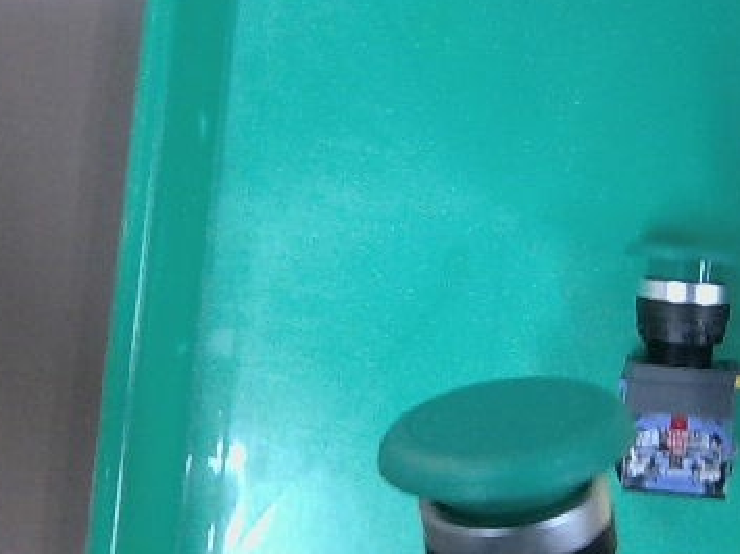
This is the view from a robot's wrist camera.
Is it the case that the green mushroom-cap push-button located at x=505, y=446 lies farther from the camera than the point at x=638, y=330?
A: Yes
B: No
B: No
